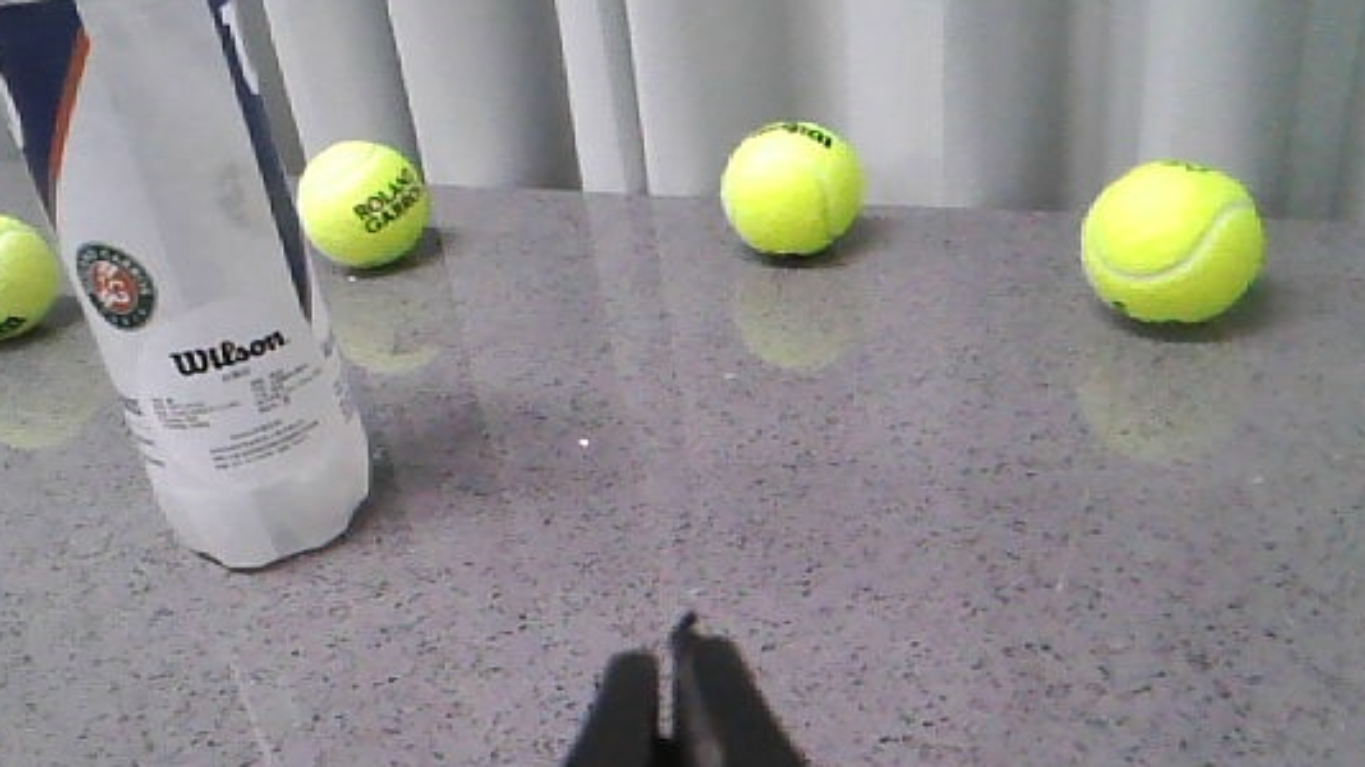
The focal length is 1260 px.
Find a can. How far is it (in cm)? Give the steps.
Position in the image: (111, 39)
Opposite edges: (72, 281), (294, 213)
Size in the image = sqrt((294 - 72)^2 + (281 - 213)^2) = 232 px
Real size ≈ 6.8 cm
Distance = focal length * real size / size in the image = 1260 * 6.8 / 232 = 36.9 cm
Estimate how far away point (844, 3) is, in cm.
64.4
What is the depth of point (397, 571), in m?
0.436
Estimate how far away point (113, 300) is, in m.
0.384
